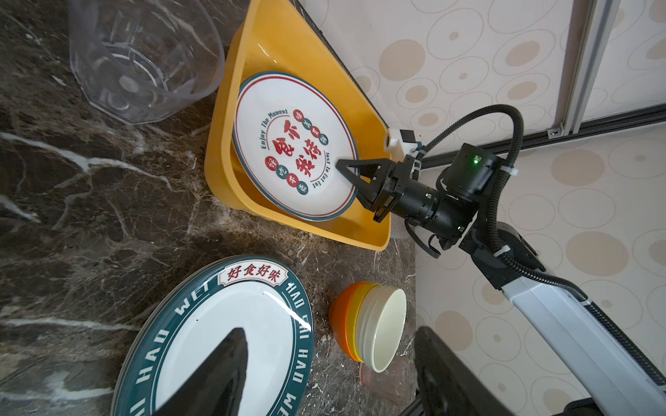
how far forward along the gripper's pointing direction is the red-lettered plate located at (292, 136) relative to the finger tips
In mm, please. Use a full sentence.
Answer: The along-axis distance from the fingertips to the red-lettered plate located at (292, 136) works out to 273 millimetres.
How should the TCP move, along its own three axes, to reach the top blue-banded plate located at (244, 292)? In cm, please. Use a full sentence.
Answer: The fingertips will meet the top blue-banded plate located at (244, 292) after a gripper-frame move of 9.3 centimetres left, 10.6 centimetres down and 13.2 centimetres forward.
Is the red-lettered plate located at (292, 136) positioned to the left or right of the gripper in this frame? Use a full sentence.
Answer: In the photo, the red-lettered plate located at (292, 136) is found to the left of the gripper.
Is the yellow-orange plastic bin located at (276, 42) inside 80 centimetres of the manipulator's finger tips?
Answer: yes
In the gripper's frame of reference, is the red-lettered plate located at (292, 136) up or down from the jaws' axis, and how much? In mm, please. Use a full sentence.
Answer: In the gripper's frame, the vertical correction needed to align with the red-lettered plate located at (292, 136) is 26 millimetres up.
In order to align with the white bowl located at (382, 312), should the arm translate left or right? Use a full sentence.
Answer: The side of the gripper that the white bowl located at (382, 312) is on is the right.
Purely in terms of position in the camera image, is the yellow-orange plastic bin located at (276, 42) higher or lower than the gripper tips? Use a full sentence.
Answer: In the camera image, the yellow-orange plastic bin located at (276, 42) appears higher than the gripper tips.
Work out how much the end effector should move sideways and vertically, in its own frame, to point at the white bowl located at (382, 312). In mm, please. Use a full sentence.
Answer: The in-plane displacement from the gripper axis to the white bowl located at (382, 312) amounts to 75 millimetres right and 173 millimetres down.
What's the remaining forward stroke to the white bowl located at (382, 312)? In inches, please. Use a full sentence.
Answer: To be level with the white bowl located at (382, 312), the gripper must still advance 6.4 inches.
